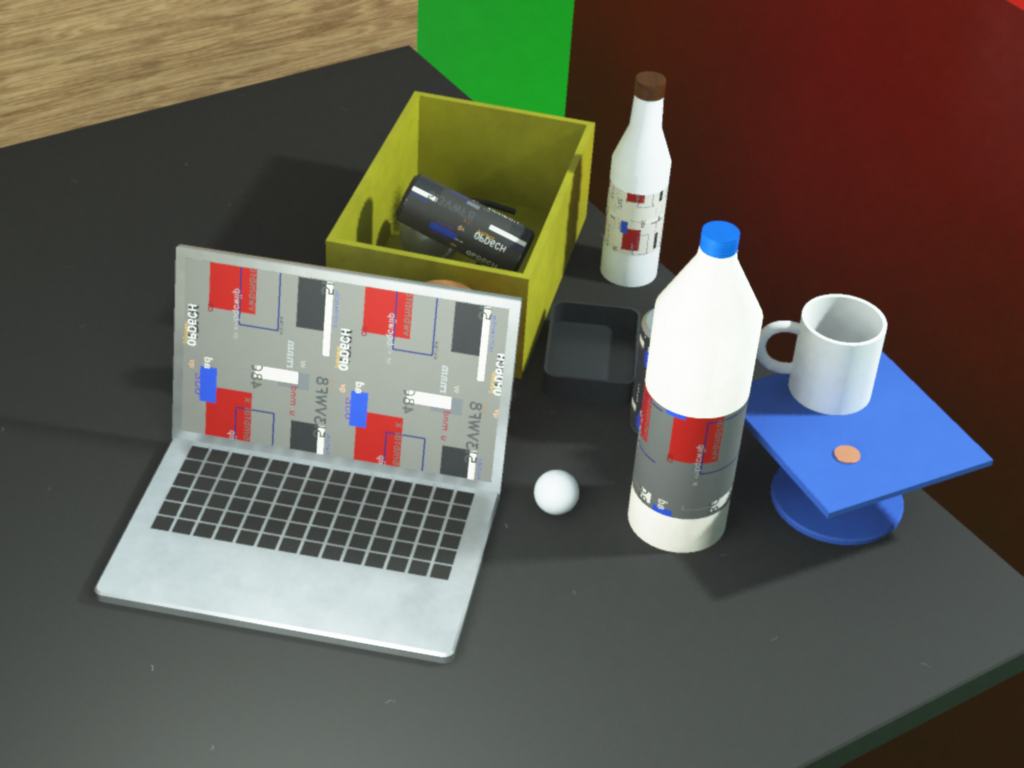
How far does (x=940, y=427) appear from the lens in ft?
5.206

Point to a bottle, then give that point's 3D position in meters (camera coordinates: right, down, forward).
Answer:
(637, 190), at (0.127, -0.195, 1.810)

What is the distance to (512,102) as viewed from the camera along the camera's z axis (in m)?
3.782

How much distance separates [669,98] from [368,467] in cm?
86.2

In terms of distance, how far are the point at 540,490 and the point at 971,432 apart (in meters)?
0.629

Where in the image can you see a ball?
[556, 492]

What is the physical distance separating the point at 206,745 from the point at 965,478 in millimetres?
996

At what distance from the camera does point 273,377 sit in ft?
5.246

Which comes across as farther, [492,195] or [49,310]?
[492,195]

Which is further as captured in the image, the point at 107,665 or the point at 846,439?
the point at 846,439

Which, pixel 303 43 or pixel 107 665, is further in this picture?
pixel 303 43

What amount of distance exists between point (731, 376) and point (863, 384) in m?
0.177

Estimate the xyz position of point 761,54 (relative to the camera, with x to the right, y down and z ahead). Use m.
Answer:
(0.292, -0.386, 2.098)

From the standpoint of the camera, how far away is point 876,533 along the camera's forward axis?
1.600 meters

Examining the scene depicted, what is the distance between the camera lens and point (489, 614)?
1.508m

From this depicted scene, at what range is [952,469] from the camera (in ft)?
5.064

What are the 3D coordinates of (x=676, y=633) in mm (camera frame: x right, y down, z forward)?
(138, 209, 1503)

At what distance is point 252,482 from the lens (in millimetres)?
1599

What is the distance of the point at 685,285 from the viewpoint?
143.6 cm
